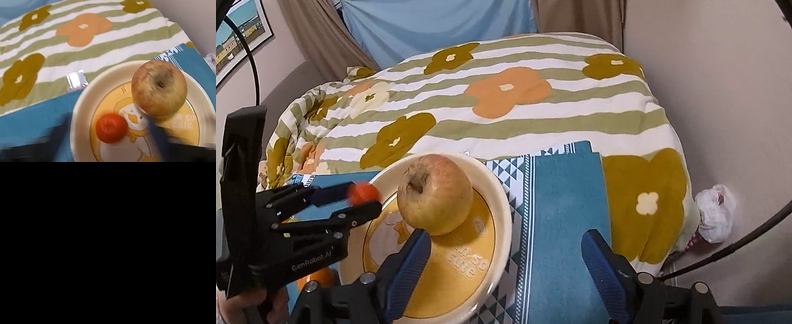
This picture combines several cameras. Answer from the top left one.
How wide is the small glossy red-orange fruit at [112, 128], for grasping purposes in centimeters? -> 4.0
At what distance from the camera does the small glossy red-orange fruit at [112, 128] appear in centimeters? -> 14.3
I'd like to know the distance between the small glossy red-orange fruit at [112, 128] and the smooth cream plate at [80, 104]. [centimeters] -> 4.9
